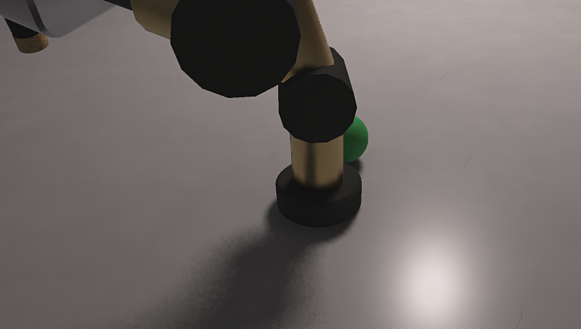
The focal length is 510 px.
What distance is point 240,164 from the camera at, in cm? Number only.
70.8
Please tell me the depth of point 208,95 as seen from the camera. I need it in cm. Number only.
89.7
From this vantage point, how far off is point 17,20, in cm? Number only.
37.5
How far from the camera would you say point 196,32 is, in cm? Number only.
30.3
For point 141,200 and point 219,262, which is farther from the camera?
point 141,200
